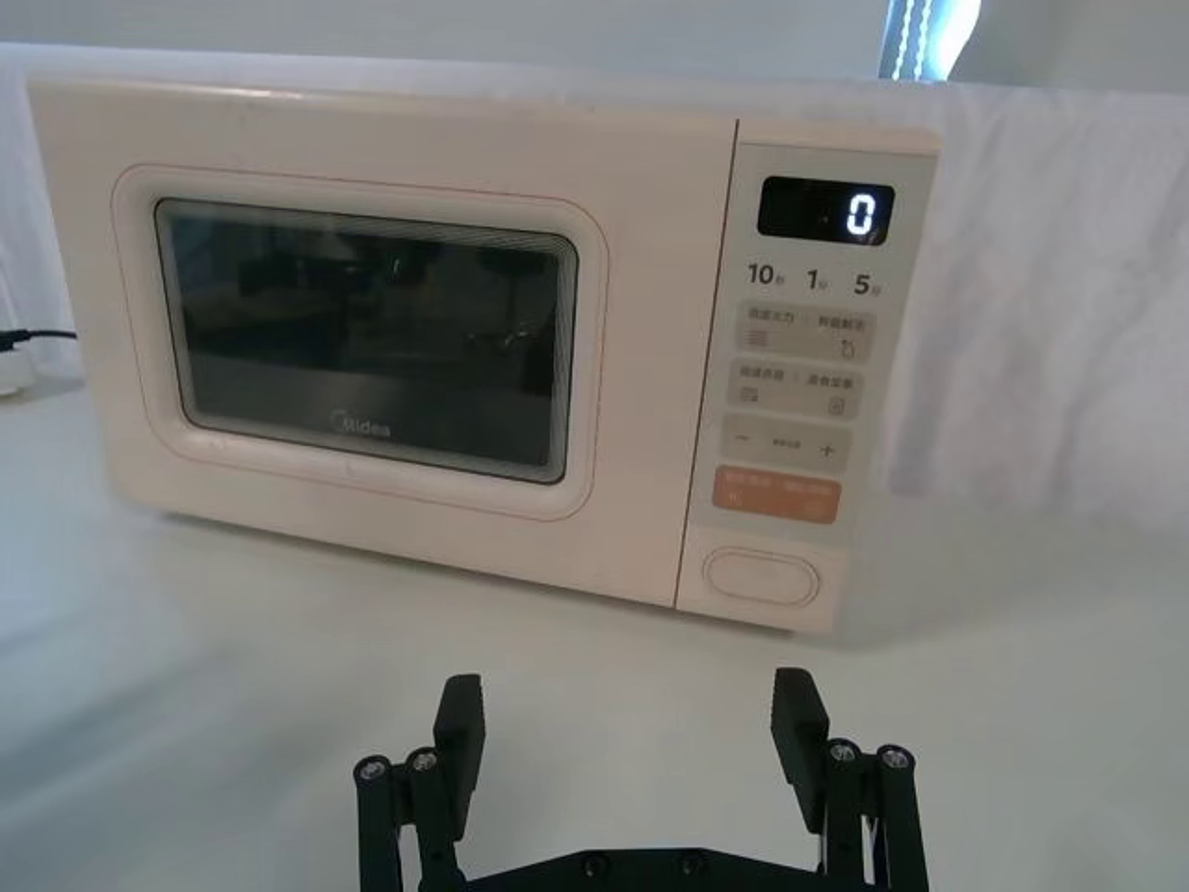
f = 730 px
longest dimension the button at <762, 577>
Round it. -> about 6 cm
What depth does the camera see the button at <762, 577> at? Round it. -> about 37 cm
